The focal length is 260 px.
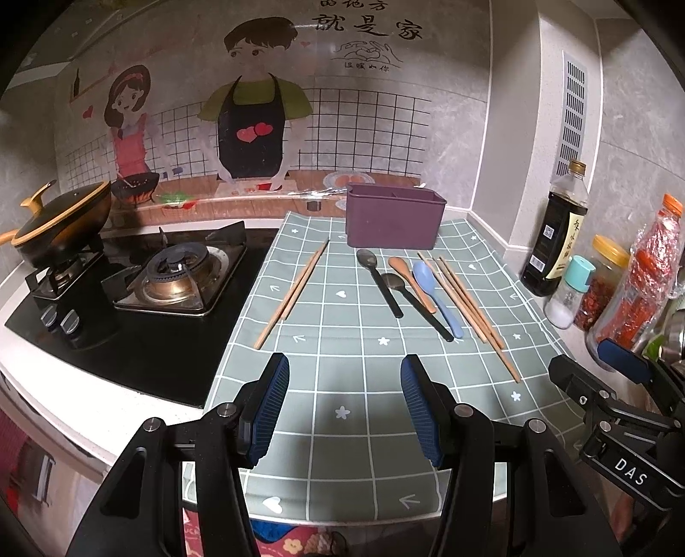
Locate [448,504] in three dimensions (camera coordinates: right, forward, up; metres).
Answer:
(0.024, 0.042, -0.050)

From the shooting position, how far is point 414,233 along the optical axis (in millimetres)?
489

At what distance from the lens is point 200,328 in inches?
11.76

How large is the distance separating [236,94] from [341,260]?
1.487ft

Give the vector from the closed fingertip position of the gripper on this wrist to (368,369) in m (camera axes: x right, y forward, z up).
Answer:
(0.026, 0.143, -0.052)

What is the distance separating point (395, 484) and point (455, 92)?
27.21 inches

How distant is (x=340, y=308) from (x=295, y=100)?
0.456 meters

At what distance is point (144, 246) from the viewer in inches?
19.25

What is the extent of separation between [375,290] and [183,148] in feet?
1.897

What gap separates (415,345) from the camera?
30.4 cm

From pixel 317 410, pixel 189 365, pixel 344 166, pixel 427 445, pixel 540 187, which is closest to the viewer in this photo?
pixel 427 445

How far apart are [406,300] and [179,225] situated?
0.593 meters

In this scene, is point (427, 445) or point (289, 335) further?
point (289, 335)

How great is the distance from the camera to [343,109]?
47.1 cm

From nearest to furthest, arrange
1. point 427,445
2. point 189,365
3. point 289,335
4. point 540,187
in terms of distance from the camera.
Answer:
point 427,445, point 189,365, point 289,335, point 540,187

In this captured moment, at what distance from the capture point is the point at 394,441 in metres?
0.205

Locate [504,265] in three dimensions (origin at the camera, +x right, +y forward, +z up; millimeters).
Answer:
(309, 437, 45)

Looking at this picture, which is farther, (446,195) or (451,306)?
(446,195)

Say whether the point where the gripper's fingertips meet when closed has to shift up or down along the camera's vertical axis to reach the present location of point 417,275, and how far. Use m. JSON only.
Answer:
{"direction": "up", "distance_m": 0.056}

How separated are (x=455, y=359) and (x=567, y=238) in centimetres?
31.1

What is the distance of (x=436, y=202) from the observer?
450 mm

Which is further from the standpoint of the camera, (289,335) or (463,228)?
(463,228)

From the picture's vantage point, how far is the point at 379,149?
52.8 centimetres

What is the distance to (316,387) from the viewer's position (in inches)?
9.91

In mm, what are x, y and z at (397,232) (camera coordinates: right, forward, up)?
(101, 485, 109)

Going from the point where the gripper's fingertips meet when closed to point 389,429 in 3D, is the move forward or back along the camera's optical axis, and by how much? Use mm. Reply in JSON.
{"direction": "forward", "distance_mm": 86}

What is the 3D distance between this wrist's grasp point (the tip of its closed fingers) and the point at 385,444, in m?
0.130
